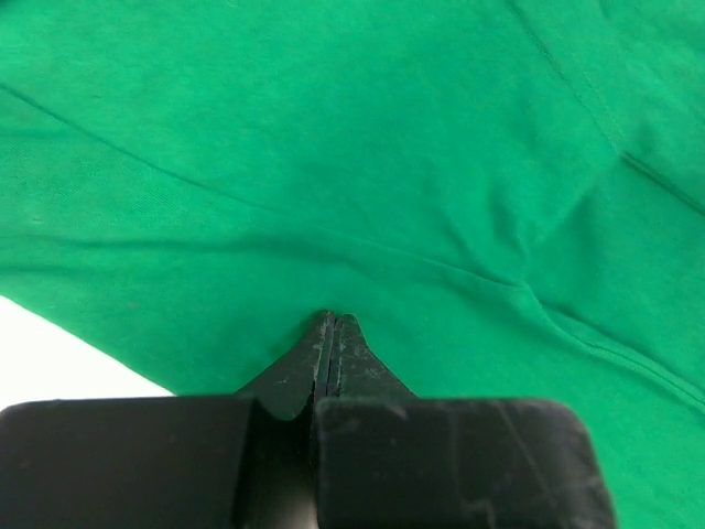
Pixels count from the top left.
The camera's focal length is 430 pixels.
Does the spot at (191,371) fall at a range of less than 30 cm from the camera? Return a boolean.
True
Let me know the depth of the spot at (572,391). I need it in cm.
Measured from the camera, the spot at (572,391) is 16.4 cm away.
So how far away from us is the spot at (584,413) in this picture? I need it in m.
The distance from the camera to the spot at (584,413) is 0.166 m.
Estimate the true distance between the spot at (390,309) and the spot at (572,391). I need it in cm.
The spot at (390,309) and the spot at (572,391) are 7.9 cm apart.
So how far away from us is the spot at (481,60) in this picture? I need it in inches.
Seen from the camera, the spot at (481,60) lies at a depth of 6.0 in.
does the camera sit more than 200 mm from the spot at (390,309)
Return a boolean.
False
